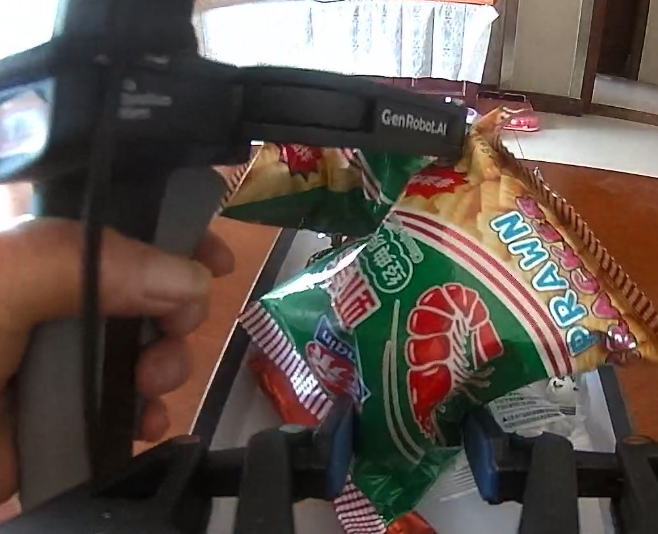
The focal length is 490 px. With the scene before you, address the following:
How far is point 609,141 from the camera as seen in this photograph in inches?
69.46

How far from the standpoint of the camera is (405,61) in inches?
68.51

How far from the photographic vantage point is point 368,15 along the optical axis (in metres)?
1.66

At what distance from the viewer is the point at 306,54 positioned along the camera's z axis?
5.977 feet

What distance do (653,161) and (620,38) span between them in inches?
74.67

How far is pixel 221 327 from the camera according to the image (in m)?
0.28

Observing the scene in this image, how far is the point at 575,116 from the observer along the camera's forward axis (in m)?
2.03

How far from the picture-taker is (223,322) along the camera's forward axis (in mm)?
284

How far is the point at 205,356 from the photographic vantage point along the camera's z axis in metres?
0.26

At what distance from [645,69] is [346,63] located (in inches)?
101.18

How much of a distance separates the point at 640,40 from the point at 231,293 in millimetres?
3733

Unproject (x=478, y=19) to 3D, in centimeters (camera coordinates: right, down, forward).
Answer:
(51.0, -91.8, 155.9)

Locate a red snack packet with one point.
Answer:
(288, 388)

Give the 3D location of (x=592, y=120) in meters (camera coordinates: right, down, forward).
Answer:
(1.222, -0.723, 2.000)

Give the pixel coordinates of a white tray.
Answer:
(589,421)
